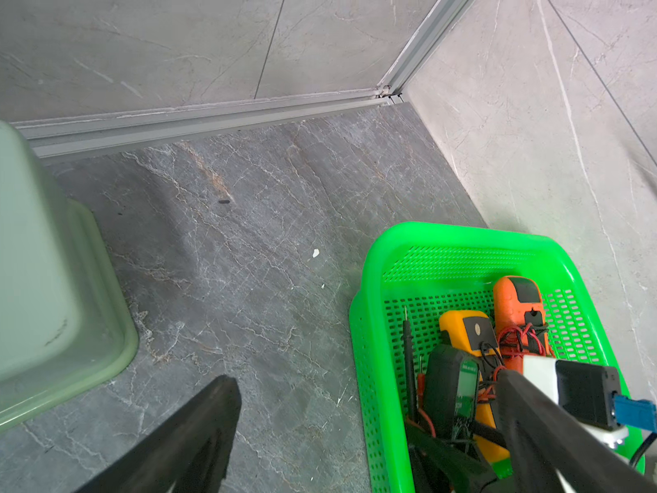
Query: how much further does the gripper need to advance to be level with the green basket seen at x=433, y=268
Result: Looking down the gripper's axis, the fingertips are behind the green basket seen at x=433, y=268 by 7.8 inches.
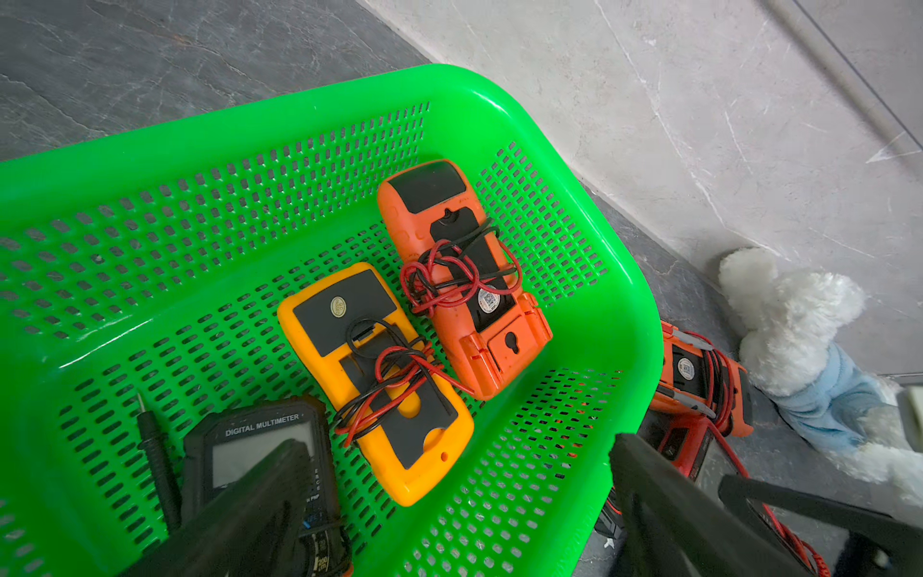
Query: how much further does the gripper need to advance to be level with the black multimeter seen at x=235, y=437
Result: Looking down the gripper's axis, the fingertips are behind the black multimeter seen at x=235, y=437 by 1.8 inches.
